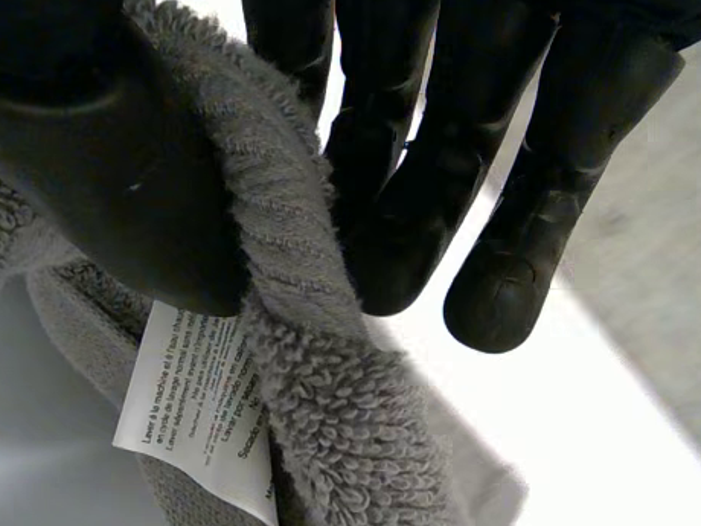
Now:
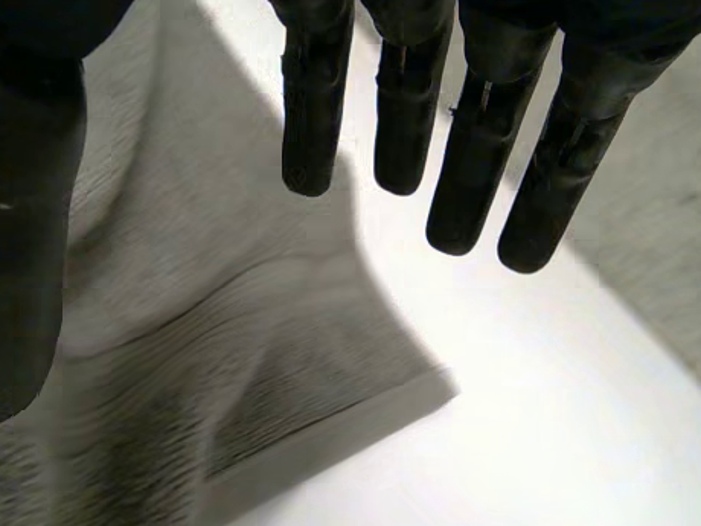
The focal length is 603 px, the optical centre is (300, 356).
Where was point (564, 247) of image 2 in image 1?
[649, 397]
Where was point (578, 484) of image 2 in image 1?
out of view
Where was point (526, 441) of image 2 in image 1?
out of view
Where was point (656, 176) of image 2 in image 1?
out of view
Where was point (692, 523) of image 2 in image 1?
out of view
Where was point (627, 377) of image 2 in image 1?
out of view
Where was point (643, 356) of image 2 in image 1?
out of view
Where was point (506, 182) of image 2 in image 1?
[596, 324]
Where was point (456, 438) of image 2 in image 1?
out of view
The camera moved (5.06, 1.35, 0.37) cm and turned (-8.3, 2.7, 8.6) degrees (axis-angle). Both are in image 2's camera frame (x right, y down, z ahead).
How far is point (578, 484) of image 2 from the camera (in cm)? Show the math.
Same point in image 1: out of view, so can't triangulate
Depth ≈ 42.2 cm
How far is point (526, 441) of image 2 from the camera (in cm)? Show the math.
Same point in image 1: out of view, so can't triangulate
Depth ≈ 42.4 cm
